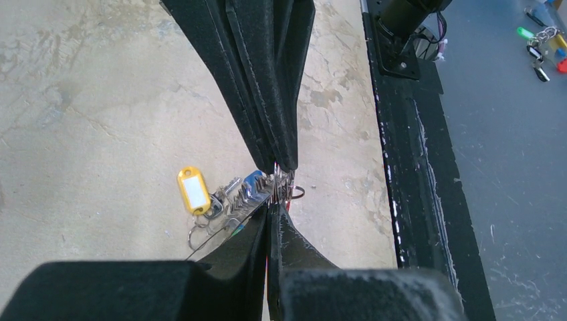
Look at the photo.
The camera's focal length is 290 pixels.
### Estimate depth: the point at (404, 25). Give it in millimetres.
430

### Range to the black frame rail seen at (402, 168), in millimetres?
367

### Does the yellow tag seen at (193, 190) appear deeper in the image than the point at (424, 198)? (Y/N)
N

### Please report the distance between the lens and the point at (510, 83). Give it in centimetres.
52.2

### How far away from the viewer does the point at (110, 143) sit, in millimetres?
268

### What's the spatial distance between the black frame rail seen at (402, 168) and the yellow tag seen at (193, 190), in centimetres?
25.5

